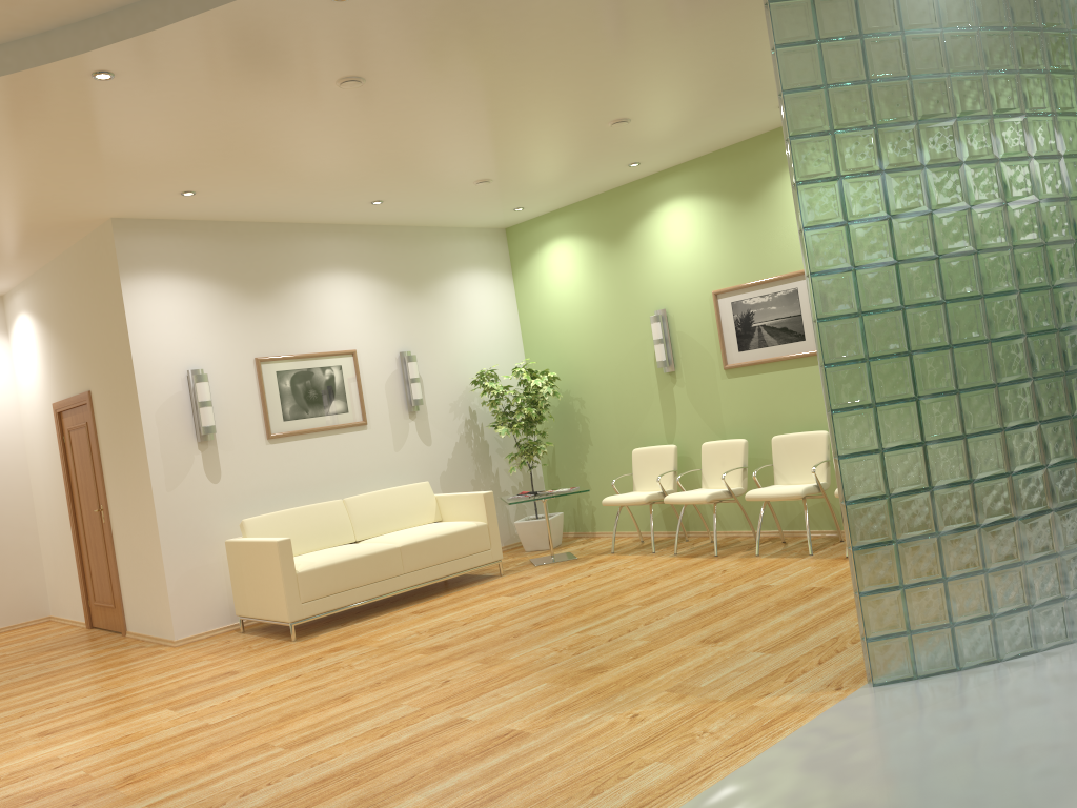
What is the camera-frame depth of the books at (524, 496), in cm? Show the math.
Edges: (508, 497), (541, 497)
Actual span across the line of sight ~ 30.4 cm
Span in the image = 541 - 508 = 33 px
Focal length ~ 930 px
Depth = focal length * actual span / span in the image = 930 * 30.4 / 33 = 856.7 cm
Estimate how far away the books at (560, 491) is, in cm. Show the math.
Edges: (537, 494), (579, 489)
Actual span across the line of sight ~ 38.3 cm
Span in the image = sqrt((579 - 537)**2 + (494 - 489)**2) = 42 px
Depth = focal length * actual span / span in the image = 930 * 38.3 / 42 = 848.1 cm
